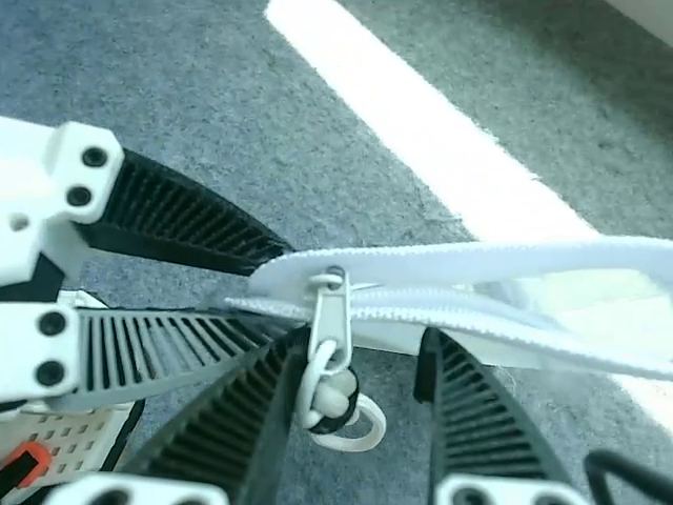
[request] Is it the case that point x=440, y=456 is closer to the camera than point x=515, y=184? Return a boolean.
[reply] True
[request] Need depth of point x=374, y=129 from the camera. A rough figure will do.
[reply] 376 mm.
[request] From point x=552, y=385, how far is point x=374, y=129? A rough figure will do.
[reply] 224 mm.
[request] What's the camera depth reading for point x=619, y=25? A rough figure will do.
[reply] 434 mm.
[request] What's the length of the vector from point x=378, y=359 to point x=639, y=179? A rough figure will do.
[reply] 250 mm.
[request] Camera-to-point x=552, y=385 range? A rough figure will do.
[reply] 303 mm.
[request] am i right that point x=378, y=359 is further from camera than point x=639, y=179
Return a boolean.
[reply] False
